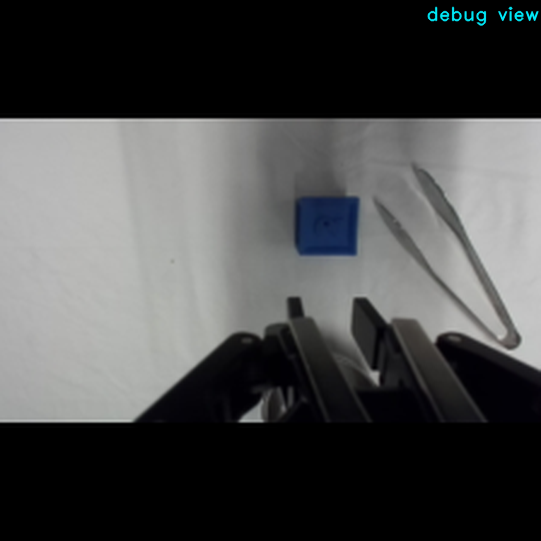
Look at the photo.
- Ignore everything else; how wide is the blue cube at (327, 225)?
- 2.3 inches.
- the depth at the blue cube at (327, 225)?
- 11.1 inches.
